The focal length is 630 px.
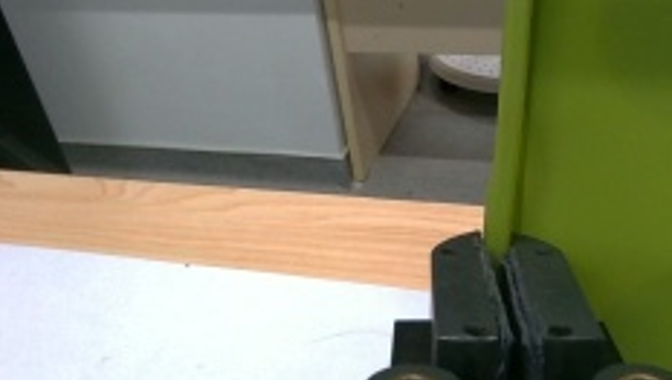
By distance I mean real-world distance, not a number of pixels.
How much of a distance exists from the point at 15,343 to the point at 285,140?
1290 millimetres

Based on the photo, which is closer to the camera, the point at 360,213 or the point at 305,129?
the point at 360,213

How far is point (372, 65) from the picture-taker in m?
1.57

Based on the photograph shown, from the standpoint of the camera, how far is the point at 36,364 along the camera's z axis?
0.27 metres

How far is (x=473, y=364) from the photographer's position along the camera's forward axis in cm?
7.1

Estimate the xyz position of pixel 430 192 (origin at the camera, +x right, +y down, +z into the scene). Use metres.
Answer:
(0.228, 0.007, 1.502)

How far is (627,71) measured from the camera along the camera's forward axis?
3.90 inches

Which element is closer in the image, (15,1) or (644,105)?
(644,105)

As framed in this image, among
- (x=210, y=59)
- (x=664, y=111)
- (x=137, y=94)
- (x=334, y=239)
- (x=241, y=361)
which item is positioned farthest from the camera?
(x=137, y=94)

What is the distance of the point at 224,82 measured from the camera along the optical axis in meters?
1.52

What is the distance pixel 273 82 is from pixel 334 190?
0.29 metres

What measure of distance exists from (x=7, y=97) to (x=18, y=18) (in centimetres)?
28.3

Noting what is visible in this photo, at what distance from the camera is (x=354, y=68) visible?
1457mm

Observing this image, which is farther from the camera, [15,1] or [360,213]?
[15,1]

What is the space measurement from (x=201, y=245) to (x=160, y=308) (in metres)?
0.08

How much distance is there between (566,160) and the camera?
0.10 m

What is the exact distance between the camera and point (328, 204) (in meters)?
0.37

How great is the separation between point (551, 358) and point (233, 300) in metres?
0.23

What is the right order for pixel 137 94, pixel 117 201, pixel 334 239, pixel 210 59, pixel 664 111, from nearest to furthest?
pixel 664 111
pixel 334 239
pixel 117 201
pixel 210 59
pixel 137 94

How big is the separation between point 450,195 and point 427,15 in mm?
415

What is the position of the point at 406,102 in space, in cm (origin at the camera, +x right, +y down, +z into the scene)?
(21.5, -25.6, 188.8)

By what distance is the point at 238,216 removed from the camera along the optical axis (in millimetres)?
377

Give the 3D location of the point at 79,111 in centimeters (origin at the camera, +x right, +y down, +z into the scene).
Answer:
(-62.8, -18.9, 171.7)
